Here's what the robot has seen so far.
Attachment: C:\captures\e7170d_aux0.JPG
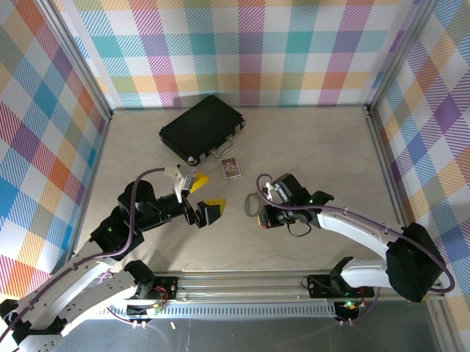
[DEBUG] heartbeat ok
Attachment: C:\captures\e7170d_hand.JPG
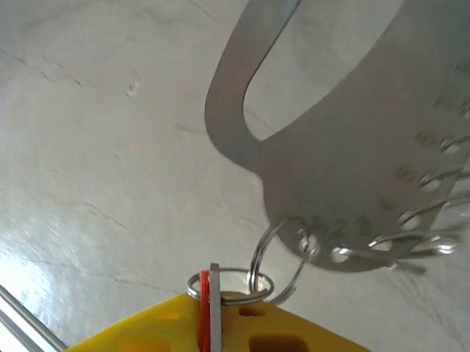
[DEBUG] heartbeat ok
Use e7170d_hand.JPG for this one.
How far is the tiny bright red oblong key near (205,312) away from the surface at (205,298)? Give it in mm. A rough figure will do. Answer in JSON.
{"result_mm": 4}
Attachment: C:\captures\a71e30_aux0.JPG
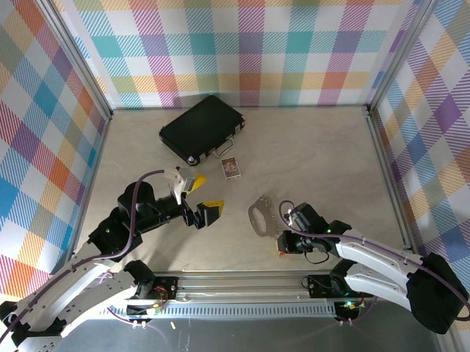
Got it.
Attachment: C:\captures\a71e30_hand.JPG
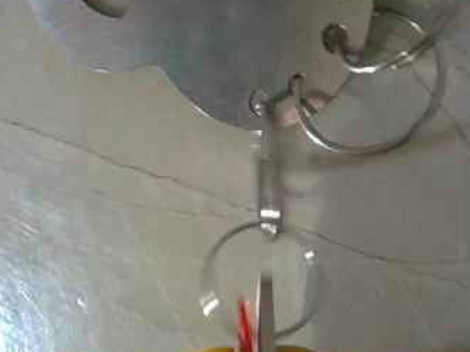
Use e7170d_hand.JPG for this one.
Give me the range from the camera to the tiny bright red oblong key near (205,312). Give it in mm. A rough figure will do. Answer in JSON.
{"result_mm": 78}
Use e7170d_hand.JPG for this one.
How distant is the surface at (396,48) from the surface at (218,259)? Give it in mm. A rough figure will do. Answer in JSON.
{"result_mm": 113}
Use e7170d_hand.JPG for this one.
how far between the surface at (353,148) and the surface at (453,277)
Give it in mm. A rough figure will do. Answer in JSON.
{"result_mm": 55}
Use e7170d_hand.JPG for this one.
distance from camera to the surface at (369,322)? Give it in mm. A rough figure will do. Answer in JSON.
{"result_mm": 158}
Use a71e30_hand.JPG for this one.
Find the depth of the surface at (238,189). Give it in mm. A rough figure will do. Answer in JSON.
{"result_mm": 105}
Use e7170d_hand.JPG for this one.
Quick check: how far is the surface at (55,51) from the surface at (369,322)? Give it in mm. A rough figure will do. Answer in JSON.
{"result_mm": 207}
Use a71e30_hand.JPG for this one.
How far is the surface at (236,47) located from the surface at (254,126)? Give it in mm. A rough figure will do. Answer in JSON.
{"result_mm": 14}
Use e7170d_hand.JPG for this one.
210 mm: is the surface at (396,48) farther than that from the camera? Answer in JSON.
{"result": false}
